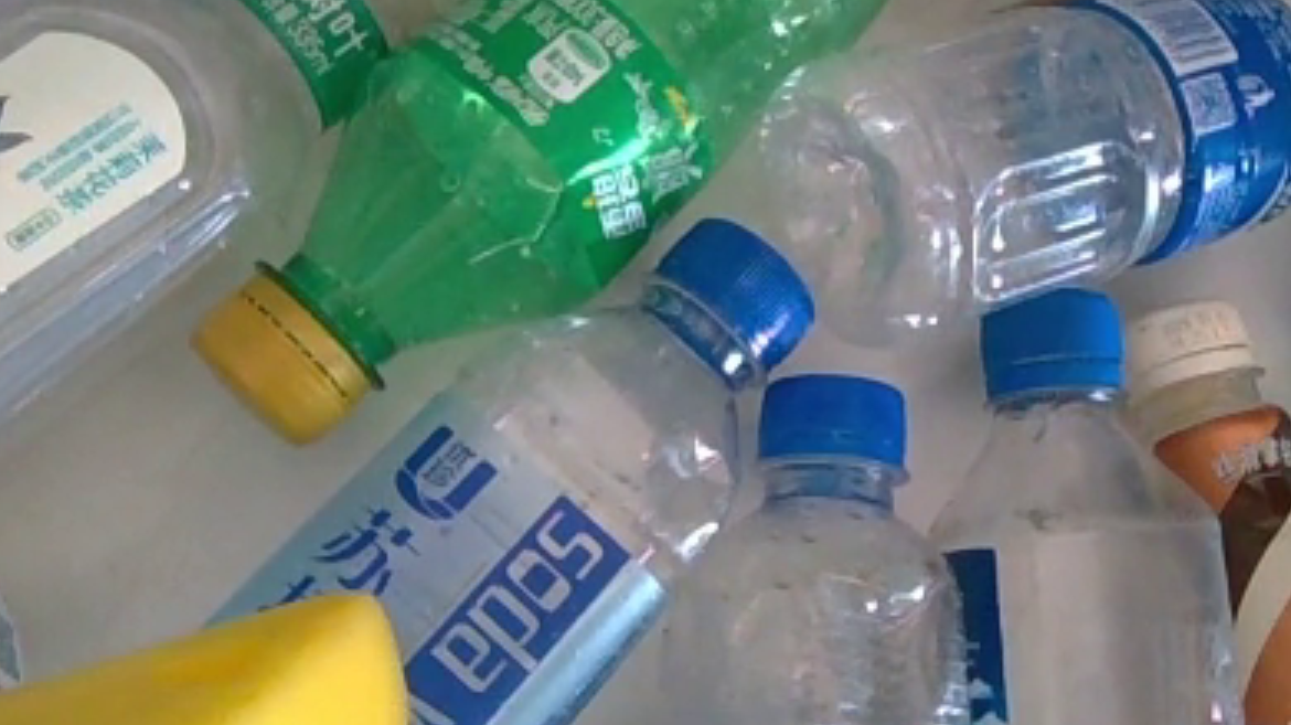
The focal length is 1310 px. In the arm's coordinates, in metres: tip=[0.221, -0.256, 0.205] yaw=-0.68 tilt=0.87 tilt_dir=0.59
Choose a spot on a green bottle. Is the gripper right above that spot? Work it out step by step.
Green bottle: at (577, 114)
Going straight down, the gripper lands at: (593, 676)
Error right in the picture: about -0.011 m
Error up in the picture: about 0.094 m
Picture right, in the arm's axes = (cos(yaw), sin(yaw)) = (cos(-0.68), sin(-0.68)) = (0.778, -0.629)
Picture up, in the arm's axes = (-sin(yaw), cos(yaw)) = (0.629, 0.778)
Move = error right * picture right + error up * picture up = -0.011 * (0.778, -0.629) + 0.094 * (0.629, 0.778) = (0.051, 0.080) m
Goal = tip + move = (0.221, -0.256) + (0.051, 0.080) = (0.272, -0.176) m
Distance to move = sqrt(0.051^2 + 0.080^2) = 0.095 m
Lined up (within 0.02 m)? 0.095 >= 0.02, so no
